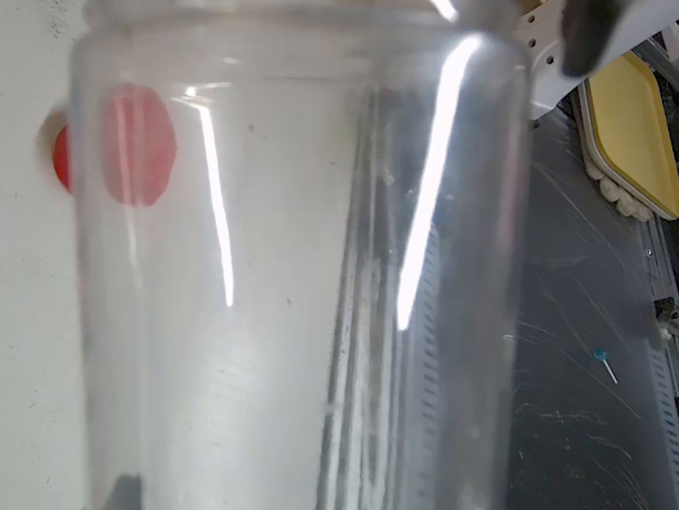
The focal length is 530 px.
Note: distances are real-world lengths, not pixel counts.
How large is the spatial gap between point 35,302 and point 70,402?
2.32 inches

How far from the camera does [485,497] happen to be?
1.478 ft

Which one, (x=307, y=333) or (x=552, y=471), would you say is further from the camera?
(x=552, y=471)

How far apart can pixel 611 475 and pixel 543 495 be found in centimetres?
11.7

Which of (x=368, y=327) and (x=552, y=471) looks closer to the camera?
(x=368, y=327)

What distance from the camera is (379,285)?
6.1 centimetres

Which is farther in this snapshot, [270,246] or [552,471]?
[552,471]

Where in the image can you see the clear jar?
[299,265]

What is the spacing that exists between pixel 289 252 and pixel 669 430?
0.764 meters

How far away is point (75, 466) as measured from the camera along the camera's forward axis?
0.297 metres

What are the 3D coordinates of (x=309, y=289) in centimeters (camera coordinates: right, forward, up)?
(-0.3, 5.7, -0.3)

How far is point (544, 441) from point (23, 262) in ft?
1.548

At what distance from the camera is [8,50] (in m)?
0.340

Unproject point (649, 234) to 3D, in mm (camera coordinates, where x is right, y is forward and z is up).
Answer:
(466, 857, 34)

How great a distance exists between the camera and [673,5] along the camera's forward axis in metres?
0.355

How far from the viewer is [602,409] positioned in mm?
617

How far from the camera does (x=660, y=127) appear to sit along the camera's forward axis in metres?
0.931

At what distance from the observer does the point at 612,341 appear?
677 mm
